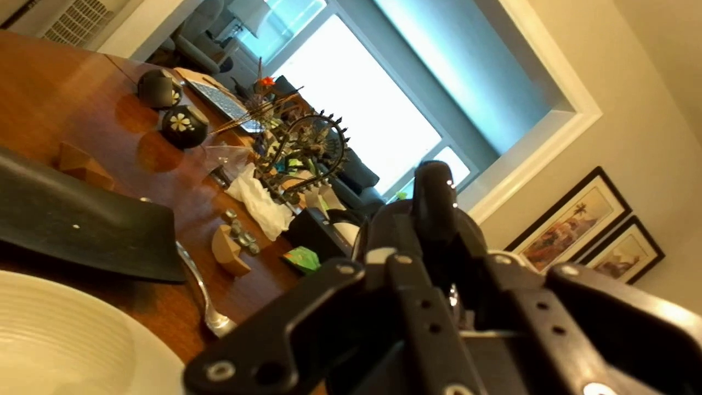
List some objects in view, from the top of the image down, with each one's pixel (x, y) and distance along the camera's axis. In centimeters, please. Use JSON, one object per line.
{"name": "black floral round vase", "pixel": [158, 89], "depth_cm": 66.1}
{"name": "black floral round vase", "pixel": [185, 127], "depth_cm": 62.6}
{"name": "wooden block", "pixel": [73, 162], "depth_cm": 36.5}
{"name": "framed picture", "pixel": [593, 207], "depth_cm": 248.9}
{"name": "black rectangular tray", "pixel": [44, 210], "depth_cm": 28.7}
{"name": "crumpled white tissue", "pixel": [273, 218], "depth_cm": 69.5}
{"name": "black box", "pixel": [310, 229], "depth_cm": 71.6}
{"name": "wooden block", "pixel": [226, 251], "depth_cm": 46.9}
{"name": "framed picture", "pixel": [629, 252], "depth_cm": 255.0}
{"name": "white ceramic bowl", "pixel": [56, 338], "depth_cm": 22.5}

